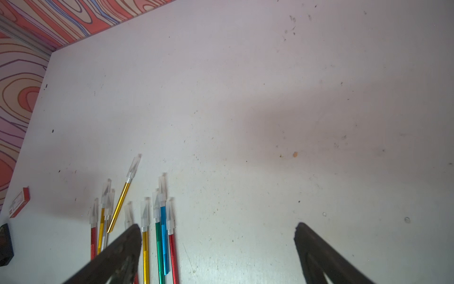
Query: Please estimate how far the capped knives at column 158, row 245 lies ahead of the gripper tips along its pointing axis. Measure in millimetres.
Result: 100
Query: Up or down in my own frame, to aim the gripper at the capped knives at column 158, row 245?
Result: down
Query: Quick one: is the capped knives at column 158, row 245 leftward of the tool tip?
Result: Yes
